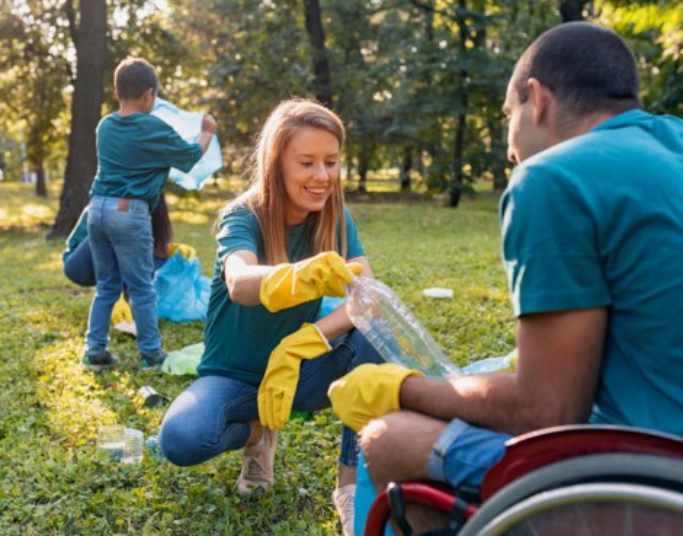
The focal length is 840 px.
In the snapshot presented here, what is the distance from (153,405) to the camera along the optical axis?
14.1 ft

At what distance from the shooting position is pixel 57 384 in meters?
4.71

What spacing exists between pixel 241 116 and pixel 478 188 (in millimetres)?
11825

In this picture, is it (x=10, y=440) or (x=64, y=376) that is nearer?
(x=10, y=440)

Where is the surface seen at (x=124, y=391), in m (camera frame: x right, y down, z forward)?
(-1.18, 0.67, 4.54)

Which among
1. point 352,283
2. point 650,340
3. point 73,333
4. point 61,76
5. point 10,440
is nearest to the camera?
point 650,340

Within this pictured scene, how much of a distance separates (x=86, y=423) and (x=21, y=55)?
656 inches

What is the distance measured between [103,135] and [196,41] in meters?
18.7

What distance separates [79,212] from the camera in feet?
44.9

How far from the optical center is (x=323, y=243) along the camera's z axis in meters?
3.05

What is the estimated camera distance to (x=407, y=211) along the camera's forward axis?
1791 centimetres

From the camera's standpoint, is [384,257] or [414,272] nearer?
[414,272]

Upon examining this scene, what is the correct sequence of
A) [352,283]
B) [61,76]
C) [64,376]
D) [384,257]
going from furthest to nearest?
[61,76] > [384,257] > [64,376] > [352,283]

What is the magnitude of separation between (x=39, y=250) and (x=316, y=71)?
26.5 feet

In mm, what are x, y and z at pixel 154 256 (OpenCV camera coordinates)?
(-1372, -85, 6128)

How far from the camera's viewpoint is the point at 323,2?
2185 cm

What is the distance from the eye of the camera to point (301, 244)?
3086mm

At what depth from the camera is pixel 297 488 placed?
10.8 feet

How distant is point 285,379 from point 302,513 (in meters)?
0.72

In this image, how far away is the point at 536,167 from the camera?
1585 mm

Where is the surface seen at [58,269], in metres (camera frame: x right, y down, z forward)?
(-3.45, 0.02, 10.17)

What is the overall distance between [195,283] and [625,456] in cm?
521

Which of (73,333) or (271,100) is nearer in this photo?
(73,333)
